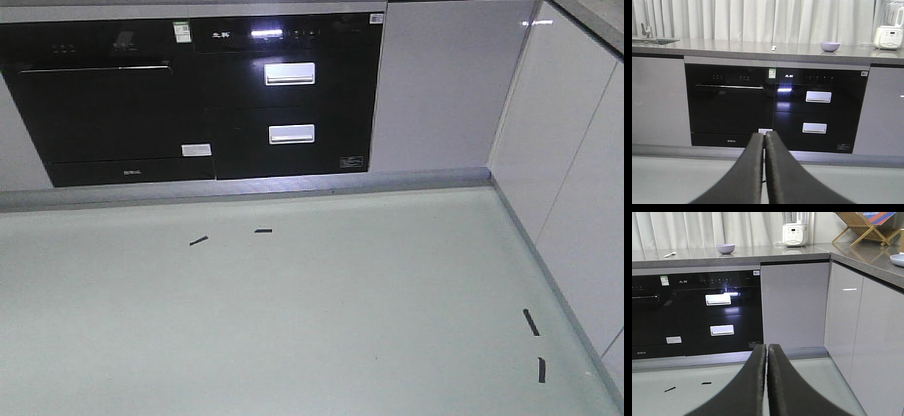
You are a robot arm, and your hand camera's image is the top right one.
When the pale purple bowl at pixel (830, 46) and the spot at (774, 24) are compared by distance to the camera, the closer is the pale purple bowl at pixel (830, 46).
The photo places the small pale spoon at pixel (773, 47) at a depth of 1.47 meters.
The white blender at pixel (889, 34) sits 1.60 meters from the camera.
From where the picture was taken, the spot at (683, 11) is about 1.90 meters away.
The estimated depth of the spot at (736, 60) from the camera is 1.33 meters.
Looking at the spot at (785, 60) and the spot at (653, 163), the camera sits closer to the spot at (785, 60).
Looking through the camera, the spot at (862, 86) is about 1.37 meters away.
